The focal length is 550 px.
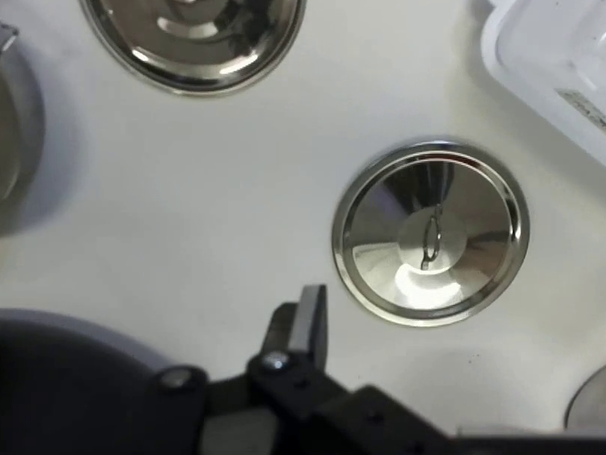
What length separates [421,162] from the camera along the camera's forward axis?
0.262 m

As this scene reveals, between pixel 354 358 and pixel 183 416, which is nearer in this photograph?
pixel 183 416

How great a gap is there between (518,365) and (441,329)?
52 millimetres

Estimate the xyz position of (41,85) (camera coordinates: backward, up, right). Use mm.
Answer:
(-262, 62, -114)

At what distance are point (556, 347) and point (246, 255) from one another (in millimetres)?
179

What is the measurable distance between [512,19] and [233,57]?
121mm

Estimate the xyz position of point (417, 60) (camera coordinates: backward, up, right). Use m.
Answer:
(-0.248, 0.076, 0.052)

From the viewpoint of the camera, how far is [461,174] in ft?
0.863

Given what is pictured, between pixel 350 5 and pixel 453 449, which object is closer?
pixel 453 449

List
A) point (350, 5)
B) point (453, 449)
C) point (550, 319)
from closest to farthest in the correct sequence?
point (453, 449) < point (350, 5) < point (550, 319)

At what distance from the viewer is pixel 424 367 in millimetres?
302

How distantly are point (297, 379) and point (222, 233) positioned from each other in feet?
0.583

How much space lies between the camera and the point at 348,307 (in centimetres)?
29.2

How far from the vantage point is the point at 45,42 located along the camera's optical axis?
25.5 cm

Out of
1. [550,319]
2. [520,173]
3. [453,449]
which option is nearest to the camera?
[453,449]

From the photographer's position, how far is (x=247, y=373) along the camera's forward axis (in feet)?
0.380

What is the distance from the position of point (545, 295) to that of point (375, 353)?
0.099 meters

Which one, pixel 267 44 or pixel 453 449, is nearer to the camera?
pixel 453 449

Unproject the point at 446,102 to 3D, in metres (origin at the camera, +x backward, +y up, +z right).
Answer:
(-0.254, 0.059, 0.068)

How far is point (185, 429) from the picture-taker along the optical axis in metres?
0.097

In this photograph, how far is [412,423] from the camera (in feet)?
0.290

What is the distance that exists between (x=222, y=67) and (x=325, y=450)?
0.198 m

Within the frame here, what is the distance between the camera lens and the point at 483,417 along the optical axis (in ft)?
1.024
